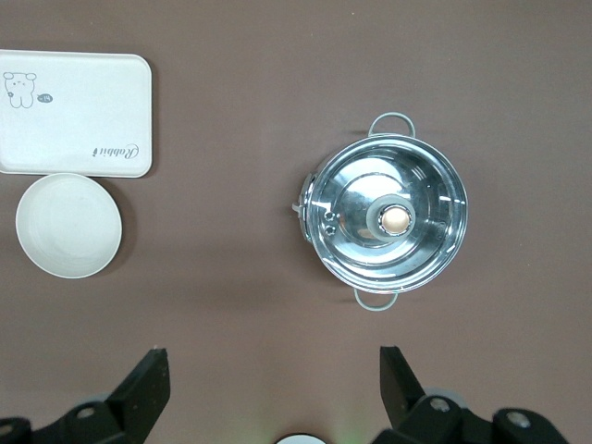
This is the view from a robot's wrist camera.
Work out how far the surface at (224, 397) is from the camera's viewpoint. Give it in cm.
71.2 cm.

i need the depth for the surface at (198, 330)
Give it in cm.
69.9 cm.

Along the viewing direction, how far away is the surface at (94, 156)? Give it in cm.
66.6 cm.

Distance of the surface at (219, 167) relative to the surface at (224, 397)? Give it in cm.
45.4 cm.

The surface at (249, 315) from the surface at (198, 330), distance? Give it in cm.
10.5 cm.

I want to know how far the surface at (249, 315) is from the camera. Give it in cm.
69.4 cm.

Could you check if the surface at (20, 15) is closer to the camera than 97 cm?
Yes.

